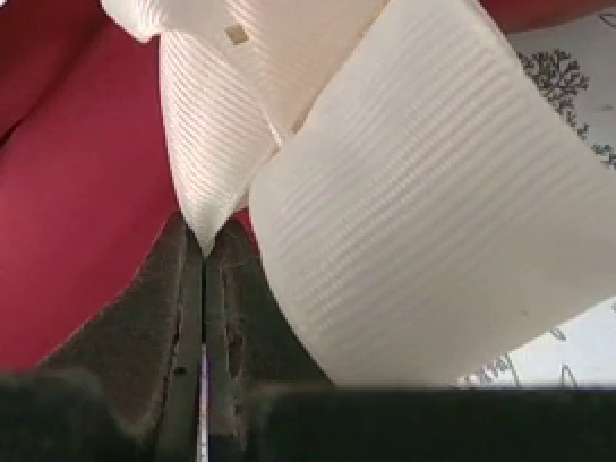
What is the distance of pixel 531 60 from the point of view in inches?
7.19

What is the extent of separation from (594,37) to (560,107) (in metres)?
0.01

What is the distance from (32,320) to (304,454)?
13.8cm

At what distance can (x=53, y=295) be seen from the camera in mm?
161

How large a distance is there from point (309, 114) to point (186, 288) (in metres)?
0.03

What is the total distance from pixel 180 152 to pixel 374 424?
0.09 m

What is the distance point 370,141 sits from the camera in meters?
0.09

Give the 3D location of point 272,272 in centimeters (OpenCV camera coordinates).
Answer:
(-0.4, 0.4, 9.9)

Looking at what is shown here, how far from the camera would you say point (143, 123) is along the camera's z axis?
15.0cm

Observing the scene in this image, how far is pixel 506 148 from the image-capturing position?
0.280 feet

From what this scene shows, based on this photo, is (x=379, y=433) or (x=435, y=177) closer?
(x=379, y=433)

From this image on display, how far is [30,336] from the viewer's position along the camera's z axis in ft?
0.54

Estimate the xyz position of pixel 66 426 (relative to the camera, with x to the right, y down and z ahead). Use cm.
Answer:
(-1.0, 0.8, 3.6)

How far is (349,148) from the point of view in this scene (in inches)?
3.79

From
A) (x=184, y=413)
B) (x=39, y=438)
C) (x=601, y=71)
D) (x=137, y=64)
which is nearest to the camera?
(x=39, y=438)

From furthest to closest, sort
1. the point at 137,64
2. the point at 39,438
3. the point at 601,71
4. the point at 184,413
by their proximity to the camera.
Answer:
the point at 601,71 → the point at 137,64 → the point at 184,413 → the point at 39,438

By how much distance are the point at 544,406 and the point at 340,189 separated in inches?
2.40

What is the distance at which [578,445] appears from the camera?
0.115 feet

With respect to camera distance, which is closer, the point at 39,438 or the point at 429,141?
the point at 39,438

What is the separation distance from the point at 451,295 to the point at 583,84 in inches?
4.21

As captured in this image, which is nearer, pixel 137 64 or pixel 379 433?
pixel 379 433

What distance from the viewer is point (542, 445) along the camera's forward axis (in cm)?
3.5

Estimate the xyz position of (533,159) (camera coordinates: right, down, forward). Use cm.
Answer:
(2.1, -0.7, 8.4)
